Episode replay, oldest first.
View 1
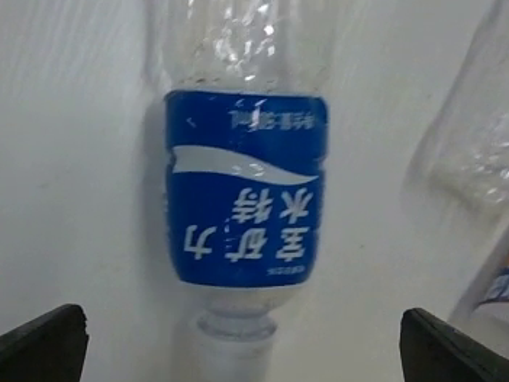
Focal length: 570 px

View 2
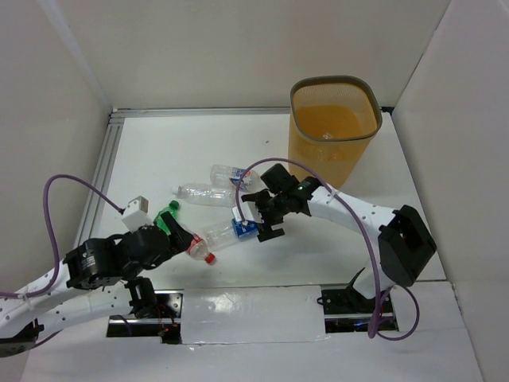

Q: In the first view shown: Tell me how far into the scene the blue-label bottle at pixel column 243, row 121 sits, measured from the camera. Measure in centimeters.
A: 19.2
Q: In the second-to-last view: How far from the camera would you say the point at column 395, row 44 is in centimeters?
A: 26.8
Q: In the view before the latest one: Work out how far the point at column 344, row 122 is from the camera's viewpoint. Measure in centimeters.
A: 26.6
